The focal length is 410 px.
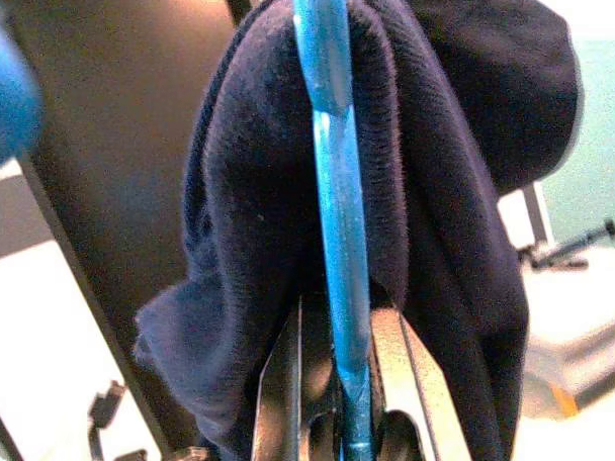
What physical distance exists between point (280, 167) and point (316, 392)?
0.041 meters

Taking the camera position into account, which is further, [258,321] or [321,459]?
[258,321]

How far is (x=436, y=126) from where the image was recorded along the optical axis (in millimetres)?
95

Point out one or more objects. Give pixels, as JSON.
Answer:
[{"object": "blue hanger", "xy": [333, 245]}]

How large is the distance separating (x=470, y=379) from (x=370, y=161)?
80mm

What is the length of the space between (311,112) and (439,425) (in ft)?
0.181

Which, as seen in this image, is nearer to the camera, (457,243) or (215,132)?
(215,132)

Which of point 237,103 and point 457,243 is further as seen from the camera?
point 457,243

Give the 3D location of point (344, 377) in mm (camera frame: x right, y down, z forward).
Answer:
(6, 26, 71)

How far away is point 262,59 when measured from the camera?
2.74 inches

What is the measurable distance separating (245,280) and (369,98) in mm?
44

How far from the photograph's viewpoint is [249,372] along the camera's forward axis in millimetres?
98

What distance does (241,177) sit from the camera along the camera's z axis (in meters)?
0.078

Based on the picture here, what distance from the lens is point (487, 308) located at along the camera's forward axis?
0.391 feet

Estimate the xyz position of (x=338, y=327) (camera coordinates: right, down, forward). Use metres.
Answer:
(0.005, 0.016, 0.069)

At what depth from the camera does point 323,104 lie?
6.0 centimetres

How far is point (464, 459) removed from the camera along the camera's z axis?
2.42 inches

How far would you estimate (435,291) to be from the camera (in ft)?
0.375
